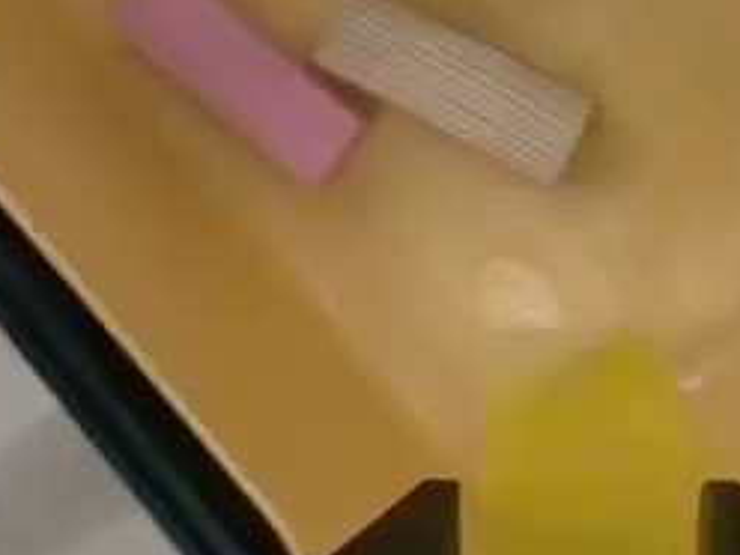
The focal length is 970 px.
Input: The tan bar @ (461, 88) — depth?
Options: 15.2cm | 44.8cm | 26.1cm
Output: 26.1cm
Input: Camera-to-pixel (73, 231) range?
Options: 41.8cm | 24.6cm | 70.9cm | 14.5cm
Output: 24.6cm
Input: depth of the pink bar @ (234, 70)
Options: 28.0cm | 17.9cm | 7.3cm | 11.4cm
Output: 28.0cm
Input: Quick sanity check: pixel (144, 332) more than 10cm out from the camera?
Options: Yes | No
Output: Yes
